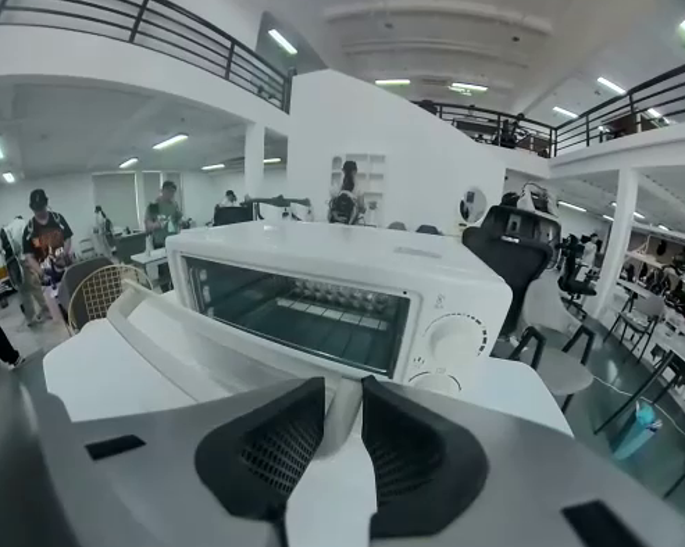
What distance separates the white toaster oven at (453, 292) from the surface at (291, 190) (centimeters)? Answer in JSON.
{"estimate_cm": 397.2}
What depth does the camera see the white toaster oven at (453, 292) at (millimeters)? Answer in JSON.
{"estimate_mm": 156}
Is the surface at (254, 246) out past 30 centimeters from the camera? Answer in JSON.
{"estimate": false}
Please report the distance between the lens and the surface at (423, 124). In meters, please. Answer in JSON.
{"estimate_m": 2.923}
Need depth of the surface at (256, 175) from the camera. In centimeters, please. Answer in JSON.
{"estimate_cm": 312.8}
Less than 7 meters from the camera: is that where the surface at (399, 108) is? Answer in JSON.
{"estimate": true}
